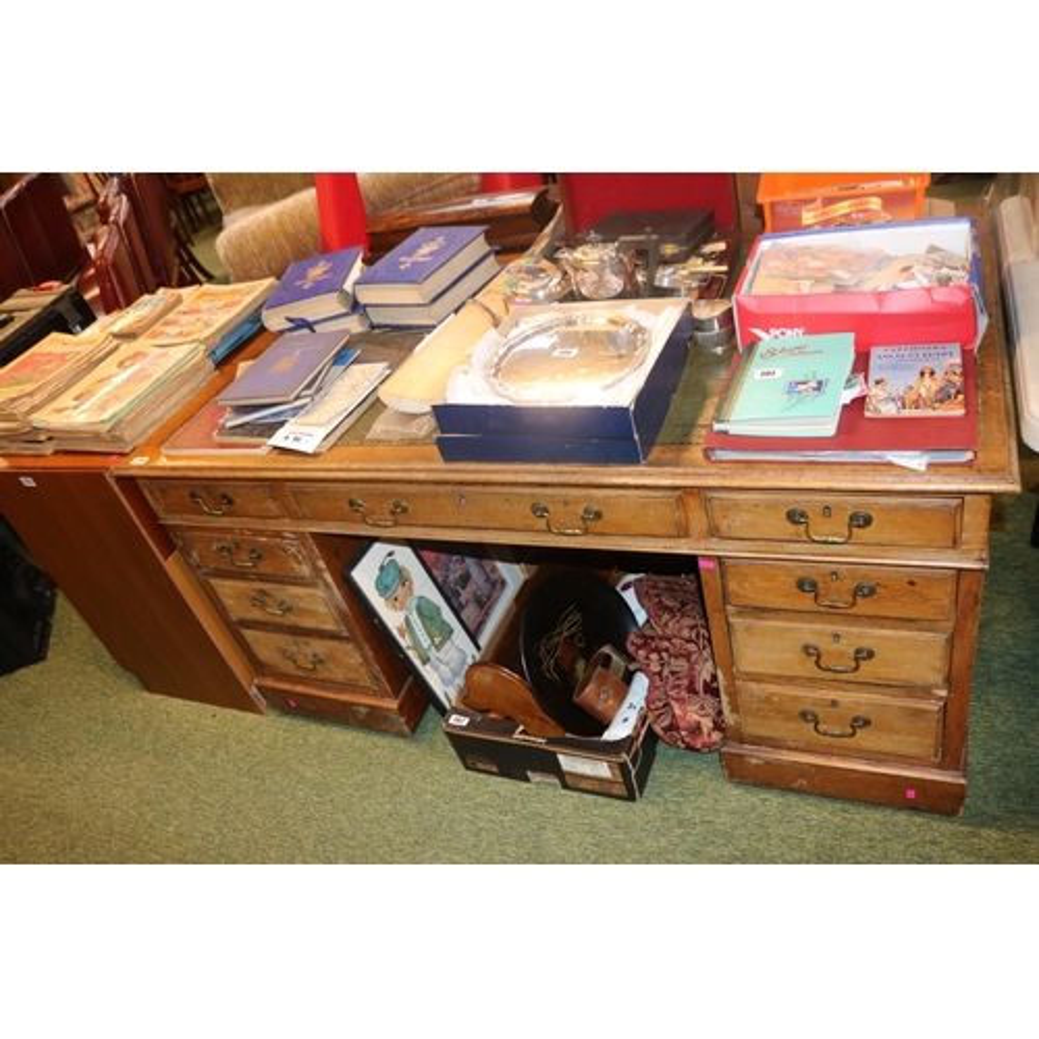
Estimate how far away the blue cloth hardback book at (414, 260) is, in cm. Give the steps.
Edge pixels: (372, 305), (475, 225)
Real span ~ 31.6 cm
Apparent span = sqrt((475 - 372)**2 + (305 - 225)**2) = 130 px
Focal length ~ 860 px
Distance from the camera = focal length * real span / apparent span = 860 * 31.6 / 130 = 209.0 cm
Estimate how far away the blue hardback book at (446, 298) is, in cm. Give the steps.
Edge pixels: (370, 323), (499, 267)
Real span ~ 34.7 cm
Apparent span = sqrt((499 - 370)**2 + (323 - 267)**2) = 141 px
Distance from the camera = focal length * real span / apparent span = 860 * 34.7 / 141 = 211.6 cm
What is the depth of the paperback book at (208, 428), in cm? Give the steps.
Edge pixels: (161, 450), (271, 448)
Real span ~ 26.3 cm
Apparent span = sqrt((271 - 161)**2 + (450 - 448)**2) = 110 px
Distance from the camera = focal length * real span / apparent span = 860 * 26.3 / 110 = 205.6 cm
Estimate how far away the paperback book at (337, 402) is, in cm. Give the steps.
Edge pixels: (289, 450), (388, 363)
Real span ~ 29.0 cm
Apparent span = sqrt((388 - 289)**2 + (450 - 363)**2) = 132 px
Distance from the camera = focal length * real span / apparent span = 860 * 29.0 / 132 = 188.9 cm
